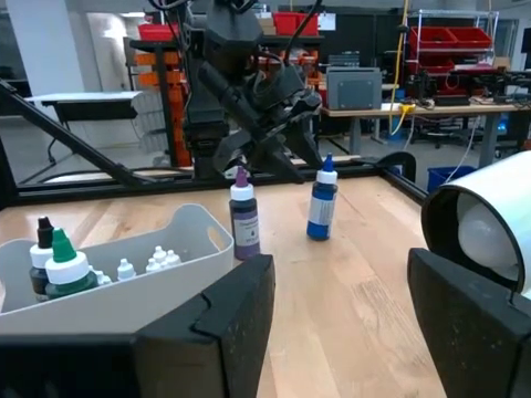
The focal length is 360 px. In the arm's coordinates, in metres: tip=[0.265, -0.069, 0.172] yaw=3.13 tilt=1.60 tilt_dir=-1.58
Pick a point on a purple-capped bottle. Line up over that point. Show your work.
Purple-capped bottle: pixel (243, 203)
Where the gripper would land: below the image
Error right in the image ≈ -0.093 m
Error up in the image ≈ 0.315 m
Image right, in the arm's axes = (cos(yaw), sin(yaw)) = (cos(3.13), sin(3.13)) = (-1.000, 0.012)
Image up, in the arm's axes = (-sin(yaw), cos(yaw)) = (-0.012, -1.000)
Move = error right × image right + error up × image up = -0.093 × (-1.000, 0.012) + 0.315 × (-0.012, -1.000) = (0.089, -0.316) m
New position = tip + move = (0.265, -0.069) + (0.089, -0.316) = (0.354, -0.385) m
Length of the move = √(0.089² + (-0.316)²) = 0.328 m
Lined up before moving (within 0.02 m)? 0.328 ≥ 0.02, so no
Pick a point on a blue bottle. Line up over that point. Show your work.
Blue bottle: pixel (324, 189)
Where the gripper would land: below the image
Error right in the image ≈ 0.008 m
Error up in the image ≈ 0.368 m
Image right, in the arm's axes = (cos(yaw), sin(yaw)) = (cos(3.13), sin(3.13)) = (-1.000, 0.012)
Image up, in the arm's axes = (-sin(yaw), cos(yaw)) = (-0.012, -1.000)
Move = error right × image right + error up × image up = 0.008 × (-1.000, 0.012) + 0.368 × (-0.012, -1.000) = (-0.012, -0.368) m
New position = tip + move = (0.265, -0.069) + (-0.012, -0.368) = (0.253, -0.437) m
Length of the move = √((-0.012)² + (-0.368)²) = 0.368 m
Lined up before moving (within 0.02 m)? 0.368 ≥ 0.02, so no
